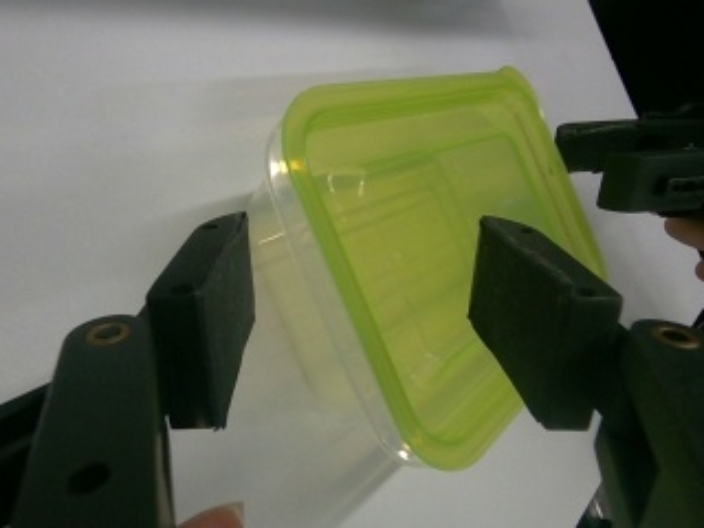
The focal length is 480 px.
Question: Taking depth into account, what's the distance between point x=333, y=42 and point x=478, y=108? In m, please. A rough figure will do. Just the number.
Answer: 0.07

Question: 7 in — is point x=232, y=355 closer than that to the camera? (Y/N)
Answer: Y.

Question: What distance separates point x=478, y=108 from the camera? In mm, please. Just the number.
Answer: 205

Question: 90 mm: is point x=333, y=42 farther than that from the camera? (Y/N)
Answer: Y.

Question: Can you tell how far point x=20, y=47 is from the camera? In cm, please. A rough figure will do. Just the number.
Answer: 13

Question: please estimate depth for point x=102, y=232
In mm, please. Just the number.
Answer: 131

